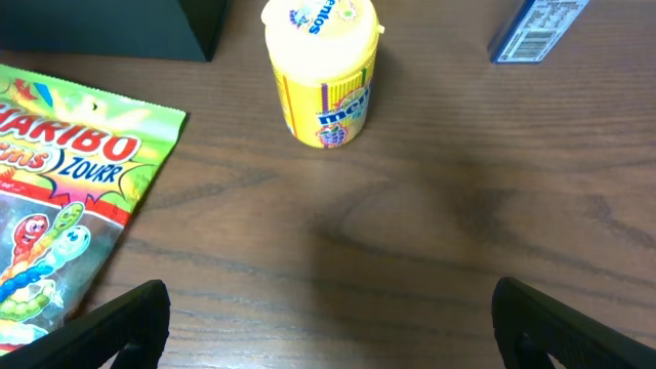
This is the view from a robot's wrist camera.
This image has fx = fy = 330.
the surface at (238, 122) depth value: 9.5 inches
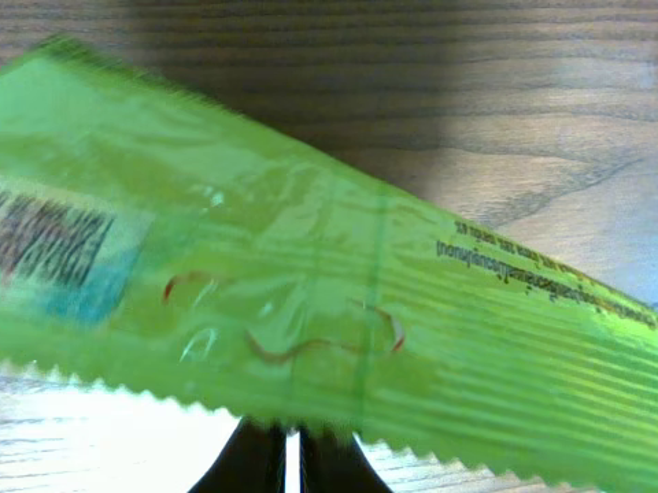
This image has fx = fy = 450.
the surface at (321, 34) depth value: 5.5 inches
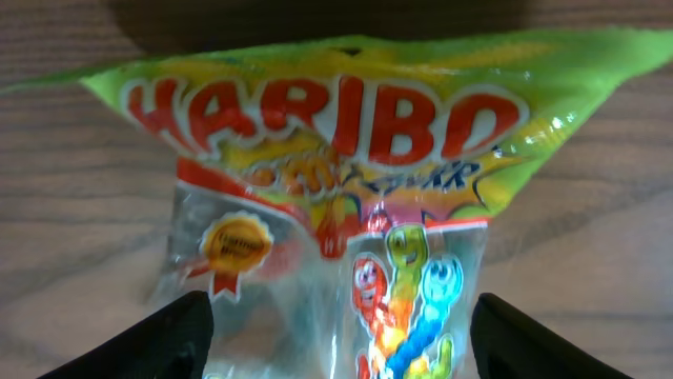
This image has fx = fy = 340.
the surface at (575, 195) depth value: 5.3 inches
